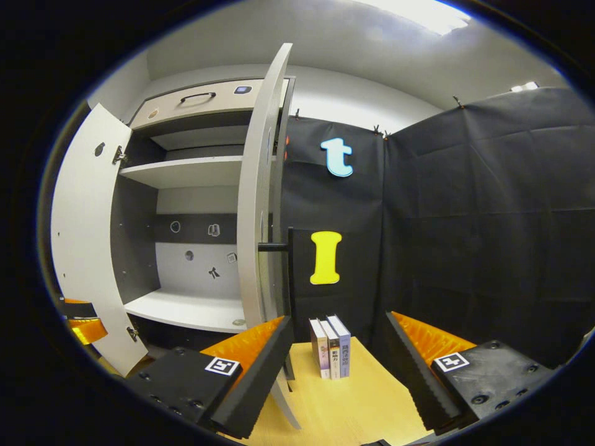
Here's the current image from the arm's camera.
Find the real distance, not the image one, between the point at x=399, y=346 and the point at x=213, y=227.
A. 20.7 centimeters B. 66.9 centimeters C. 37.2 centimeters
B
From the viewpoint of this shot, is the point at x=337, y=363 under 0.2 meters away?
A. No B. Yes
A
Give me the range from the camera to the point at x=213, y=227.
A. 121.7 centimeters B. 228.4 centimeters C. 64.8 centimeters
C
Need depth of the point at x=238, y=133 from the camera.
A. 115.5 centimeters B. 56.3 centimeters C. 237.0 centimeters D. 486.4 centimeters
B
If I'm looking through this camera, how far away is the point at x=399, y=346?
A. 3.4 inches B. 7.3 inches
A
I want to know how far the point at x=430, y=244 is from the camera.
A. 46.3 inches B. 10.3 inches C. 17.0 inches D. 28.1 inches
D
